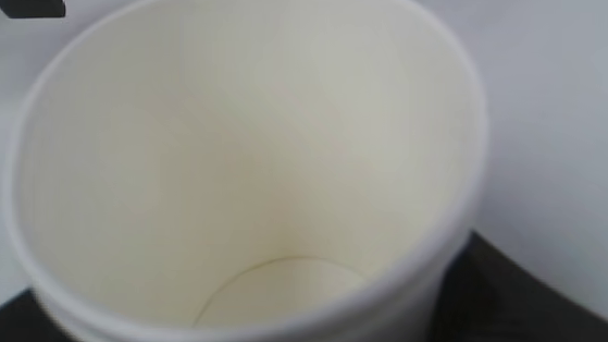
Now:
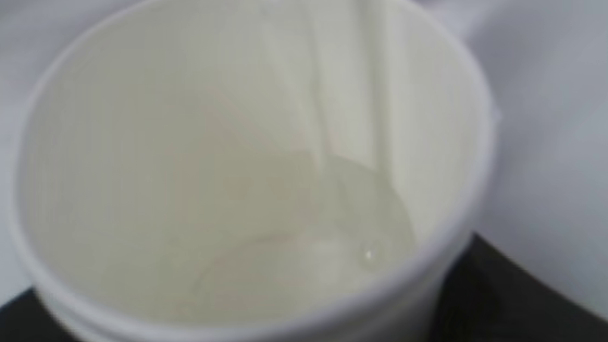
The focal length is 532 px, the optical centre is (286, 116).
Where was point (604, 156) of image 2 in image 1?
[569, 157]
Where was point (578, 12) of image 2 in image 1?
[542, 17]
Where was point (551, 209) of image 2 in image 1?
[520, 211]
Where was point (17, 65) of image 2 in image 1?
out of view
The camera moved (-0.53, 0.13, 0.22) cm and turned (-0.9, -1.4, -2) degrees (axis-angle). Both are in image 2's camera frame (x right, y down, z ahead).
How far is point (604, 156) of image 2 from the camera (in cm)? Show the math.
In image 1: (569, 157)
Lens distortion: small
With the camera's turn undone = (569, 157) rotated by (0.9, 1.4, 2) degrees = (584, 159)
Disparity in x = 584 - 604 = -20 px
Pixels from centre = 584 - 286 = 298 px
Depth = (focal length * move right - pixels from centre * move ahead) / disparity = (532 * (-0.53) - 298 * 0.22) / (-20) = (-281.96 - 65.56) / (-20) = -347.52 / (-20) = 17.4 cm
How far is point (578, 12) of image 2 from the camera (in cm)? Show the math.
In image 1: (542, 17)
Lens distortion: small
With the camera's turn undone = (542, 17) rotated by (0.9, 1.4, 2) degrees = (563, 16)
Disparity in x = 563 - 578 = -15 px
Pixels from centre = 563 - 286 = 277 px
Depth = (focal length * move right - pixels from centre * move ahead) / disparity = (532 * (-0.53) - 277 * 0.22) / (-15) = (-281.96 - 60.94) / (-15) = -342.9 / (-15) = 22.9 cm
